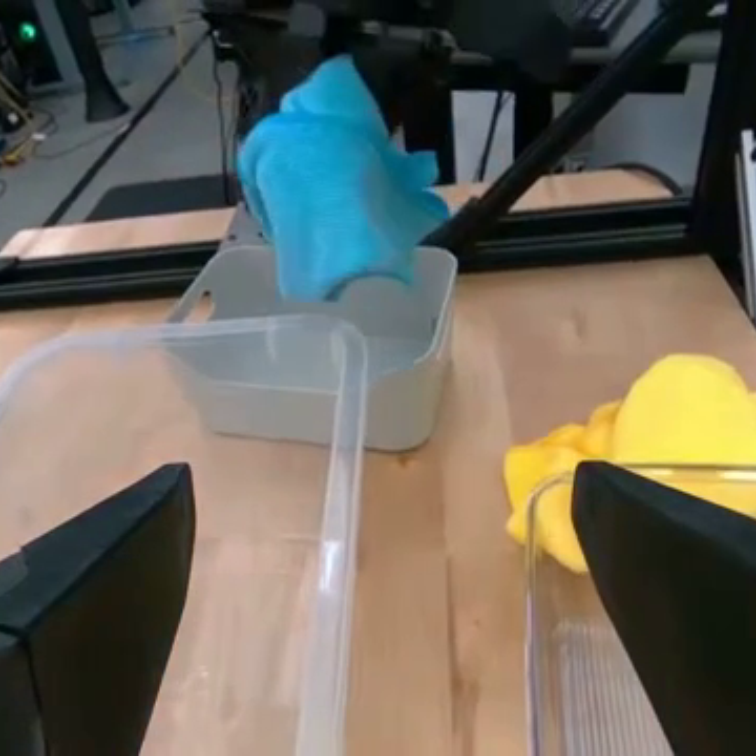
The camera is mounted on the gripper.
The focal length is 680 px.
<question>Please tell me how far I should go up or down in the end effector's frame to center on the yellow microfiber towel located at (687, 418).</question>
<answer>down 9.2 centimeters</answer>
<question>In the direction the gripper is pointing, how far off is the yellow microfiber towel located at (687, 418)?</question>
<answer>around 25.4 centimeters</answer>
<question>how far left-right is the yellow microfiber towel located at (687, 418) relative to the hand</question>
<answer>right 19.5 centimeters</answer>
